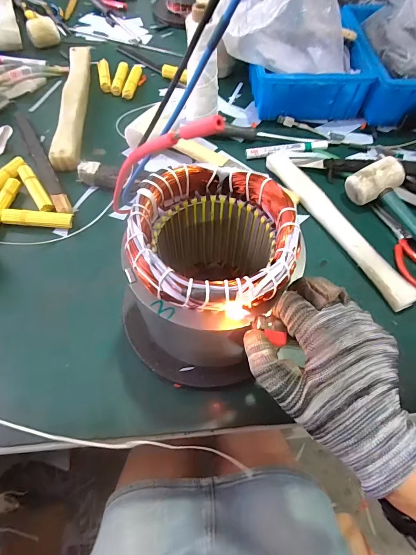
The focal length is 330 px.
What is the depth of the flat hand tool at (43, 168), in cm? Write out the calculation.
Edges: (16, 112), (65, 213)
True size across the view ≈ 18.0 cm
Apparent size = √((65 - 16)² + (213 - 112)²) = 112 px
Distance from the camera = focal length · true size / apparent size = 330 · 18.0 / 112 = 53.0 cm
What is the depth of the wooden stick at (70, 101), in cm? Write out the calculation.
Edges: (79, 47), (62, 171)
True size across the view ≈ 22.9 cm
Apparent size = √((79 - 62)² + (171 - 47)²) = 125 px
Distance from the camera = focal length · true size / apparent size = 330 · 22.9 / 125 = 60.5 cm
